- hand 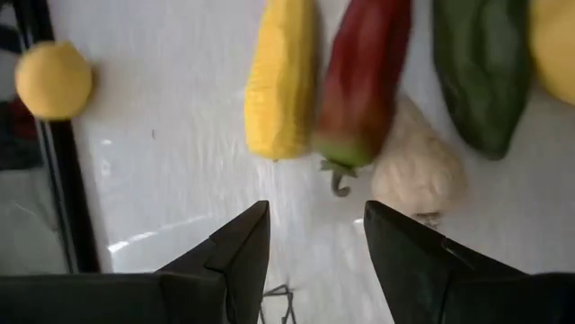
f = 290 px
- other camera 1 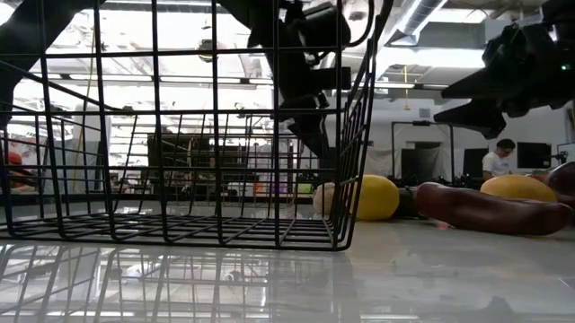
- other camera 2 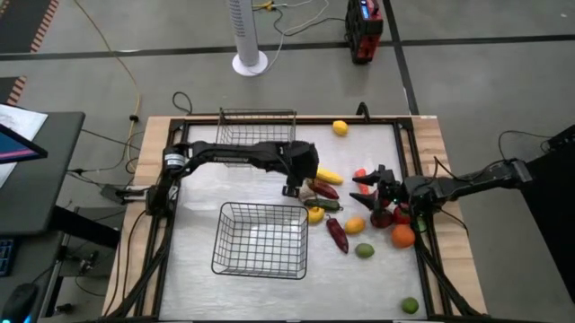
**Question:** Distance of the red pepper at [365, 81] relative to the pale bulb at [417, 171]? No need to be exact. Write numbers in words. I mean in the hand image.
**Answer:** Five centimetres.

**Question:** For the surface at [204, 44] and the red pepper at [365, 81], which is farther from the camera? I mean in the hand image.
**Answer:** The surface at [204, 44].

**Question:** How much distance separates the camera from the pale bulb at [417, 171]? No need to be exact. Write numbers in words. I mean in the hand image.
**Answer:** Fifteen centimetres.

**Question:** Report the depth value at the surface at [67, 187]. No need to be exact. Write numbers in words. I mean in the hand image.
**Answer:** Twenty-eight centimetres.

